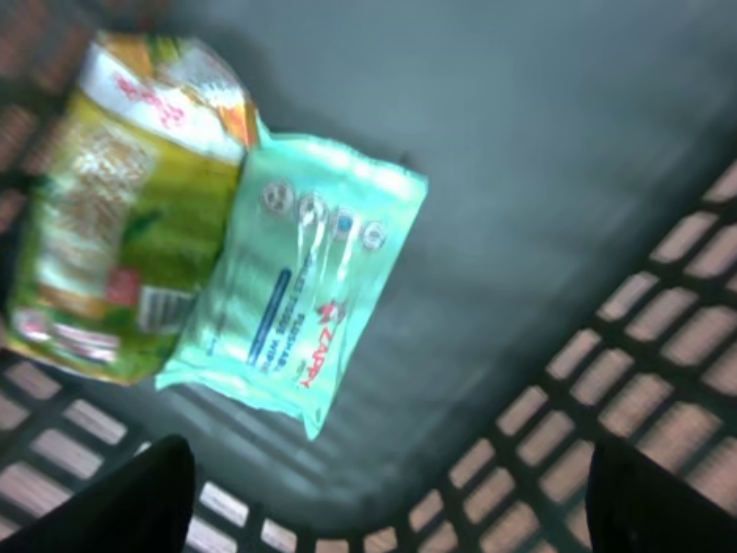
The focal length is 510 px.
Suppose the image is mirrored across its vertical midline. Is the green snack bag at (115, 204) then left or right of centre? Right.
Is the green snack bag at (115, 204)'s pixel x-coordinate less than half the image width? Yes.
